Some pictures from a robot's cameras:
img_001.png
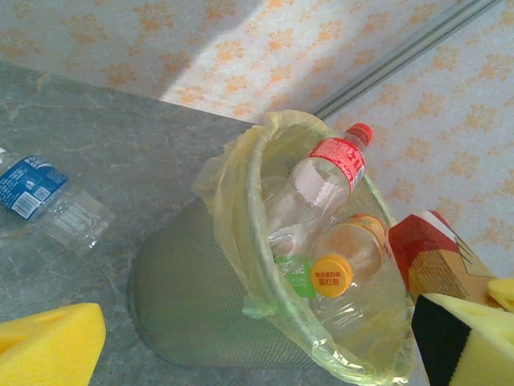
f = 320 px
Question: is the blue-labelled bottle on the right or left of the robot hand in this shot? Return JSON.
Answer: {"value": "left"}

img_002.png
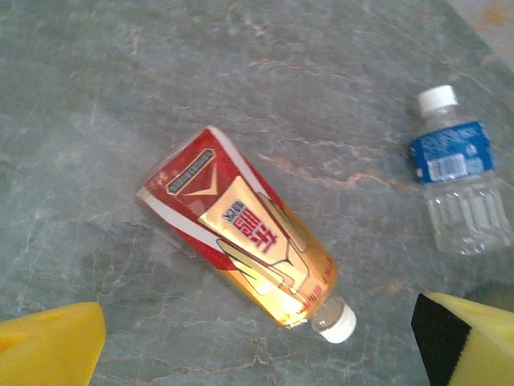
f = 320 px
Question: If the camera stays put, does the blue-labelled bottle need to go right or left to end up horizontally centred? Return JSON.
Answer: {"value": "left"}

